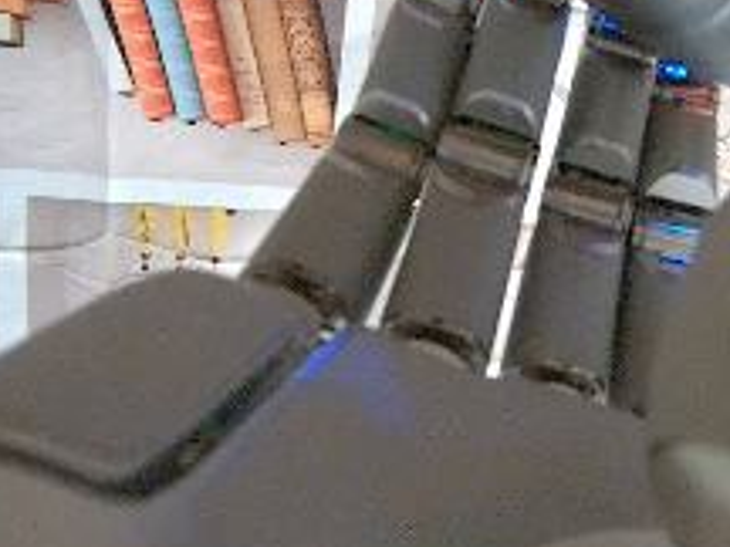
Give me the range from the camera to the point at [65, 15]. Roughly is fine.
I'd say 20 in.

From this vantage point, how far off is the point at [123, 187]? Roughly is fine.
Roughly 22 in from the viewpoint.

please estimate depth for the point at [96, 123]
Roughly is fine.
Somewhere near 22 in.

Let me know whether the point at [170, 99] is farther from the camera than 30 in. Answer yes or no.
No.

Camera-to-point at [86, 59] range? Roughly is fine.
Its depth is about 21 in.

